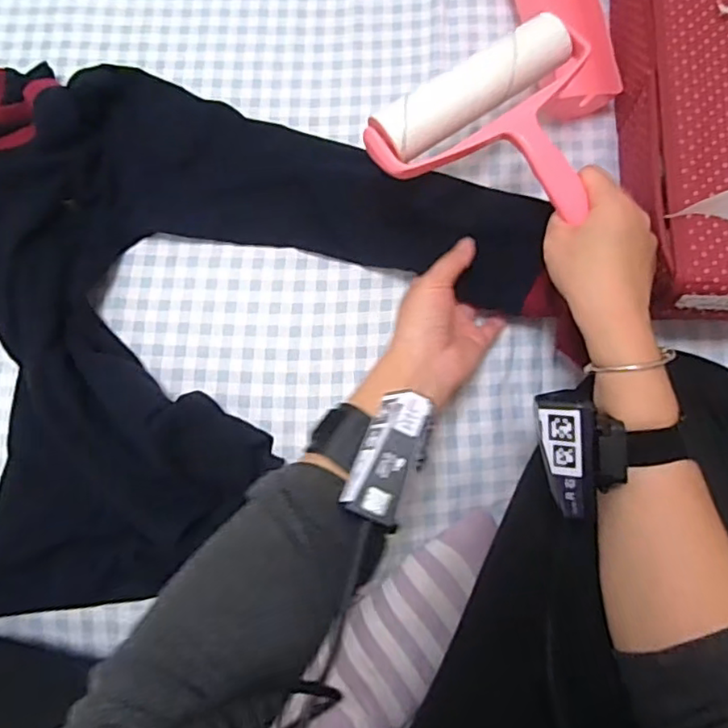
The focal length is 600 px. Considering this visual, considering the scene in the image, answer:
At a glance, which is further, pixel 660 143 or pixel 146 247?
pixel 146 247

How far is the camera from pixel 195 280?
52.7 cm

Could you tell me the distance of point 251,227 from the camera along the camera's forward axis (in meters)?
0.525

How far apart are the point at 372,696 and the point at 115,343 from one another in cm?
32.3

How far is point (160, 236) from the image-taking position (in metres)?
0.530

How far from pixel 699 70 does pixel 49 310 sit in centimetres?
52.1

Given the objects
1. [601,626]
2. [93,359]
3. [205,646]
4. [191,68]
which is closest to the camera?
[205,646]

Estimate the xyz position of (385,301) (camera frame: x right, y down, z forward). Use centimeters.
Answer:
(2.0, -5.8, 50.6)

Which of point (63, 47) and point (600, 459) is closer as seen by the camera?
point (600, 459)

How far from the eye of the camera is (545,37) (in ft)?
1.310

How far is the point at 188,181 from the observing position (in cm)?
52.8

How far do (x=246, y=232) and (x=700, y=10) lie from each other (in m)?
0.403

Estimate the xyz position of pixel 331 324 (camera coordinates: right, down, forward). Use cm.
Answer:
(-2.5, -3.9, 51.3)

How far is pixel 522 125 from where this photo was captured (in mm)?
383

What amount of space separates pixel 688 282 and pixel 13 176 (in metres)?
0.525

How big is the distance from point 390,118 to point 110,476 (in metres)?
0.328

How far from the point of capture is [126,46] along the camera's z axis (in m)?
0.553

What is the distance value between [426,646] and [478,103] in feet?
1.280

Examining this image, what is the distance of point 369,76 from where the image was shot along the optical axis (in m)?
0.528

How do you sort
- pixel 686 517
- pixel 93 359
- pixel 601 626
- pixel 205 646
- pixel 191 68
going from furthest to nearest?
1. pixel 191 68
2. pixel 93 359
3. pixel 601 626
4. pixel 686 517
5. pixel 205 646

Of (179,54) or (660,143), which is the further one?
(179,54)

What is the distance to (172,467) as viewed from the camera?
0.464m

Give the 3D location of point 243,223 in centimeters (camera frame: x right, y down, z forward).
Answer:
(-10.4, -12.8, 52.6)
